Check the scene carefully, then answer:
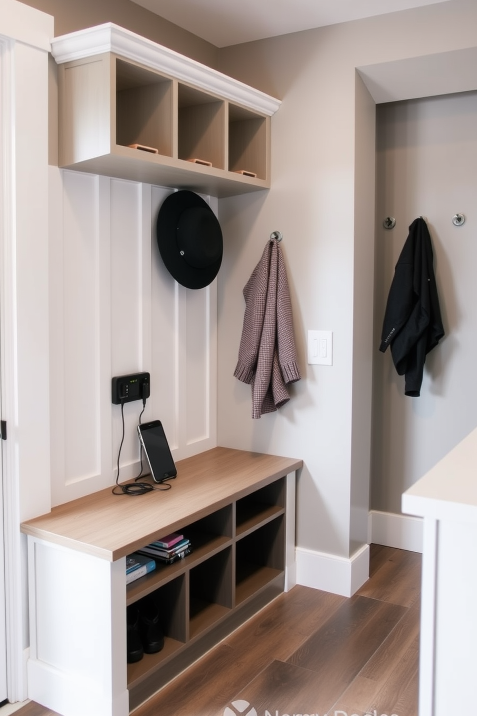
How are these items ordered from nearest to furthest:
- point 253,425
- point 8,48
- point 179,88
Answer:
point 8,48
point 179,88
point 253,425

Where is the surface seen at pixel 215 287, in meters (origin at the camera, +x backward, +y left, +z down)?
(-3.09, 0.11, -0.33)

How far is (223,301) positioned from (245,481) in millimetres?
903

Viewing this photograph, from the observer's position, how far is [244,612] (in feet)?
8.58

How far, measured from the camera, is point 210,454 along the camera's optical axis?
3.04 m

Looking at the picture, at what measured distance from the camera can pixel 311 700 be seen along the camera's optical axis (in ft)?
6.98

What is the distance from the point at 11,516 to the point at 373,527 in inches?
77.7

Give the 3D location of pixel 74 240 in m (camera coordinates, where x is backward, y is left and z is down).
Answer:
(-2.32, 0.57, -0.41)

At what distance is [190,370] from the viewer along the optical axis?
296 cm

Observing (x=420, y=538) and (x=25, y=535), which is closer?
(x=25, y=535)

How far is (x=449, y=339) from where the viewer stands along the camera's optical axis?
10.3ft

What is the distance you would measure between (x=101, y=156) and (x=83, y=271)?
1.45 feet

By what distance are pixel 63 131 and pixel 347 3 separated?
1.23 meters

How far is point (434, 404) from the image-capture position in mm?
3219

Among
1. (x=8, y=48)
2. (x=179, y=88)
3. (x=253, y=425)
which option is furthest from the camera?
(x=253, y=425)

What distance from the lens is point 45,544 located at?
81.6 inches

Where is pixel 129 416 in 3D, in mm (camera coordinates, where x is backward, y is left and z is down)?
(-2609, 430, 230)

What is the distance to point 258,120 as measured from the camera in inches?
114

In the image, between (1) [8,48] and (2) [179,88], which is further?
(2) [179,88]

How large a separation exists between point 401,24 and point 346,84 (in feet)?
0.97

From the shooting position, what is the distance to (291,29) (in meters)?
2.82

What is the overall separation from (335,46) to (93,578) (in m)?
2.26
